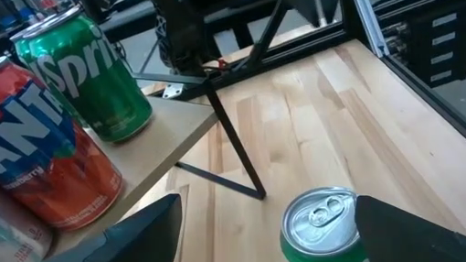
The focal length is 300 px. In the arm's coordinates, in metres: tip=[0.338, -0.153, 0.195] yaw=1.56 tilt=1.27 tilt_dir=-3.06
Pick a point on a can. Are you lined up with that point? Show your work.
Can: pixel (329, 240)
Going straight down, the gripper lands: below the picture
Offset right in the picture ≈ 0.020 m
Offset up in the picture ≈ 0.027 m
Picture right, in the arm's axes = (cos(yaw), sin(yaw)) = (cos(1.56), sin(1.56)) = (0.011, 1.000)
Picture up, in the arm's axes = (-sin(yaw), cos(yaw)) = (-1.000, 0.011)
Move = offset right · picture right + offset up · picture up = 0.020 · (0.011, 1.000) + 0.027 · (-1.000, 0.011) = (-0.027, 0.020) m
Goal = tip + move = (0.338, -0.153) + (-0.027, 0.020) = (0.311, -0.133) m
Length of the move = √((-0.027)² + 0.020²) = 0.034 m
Lined up (within 0.02 m)? 0.034 ≥ 0.02, so no
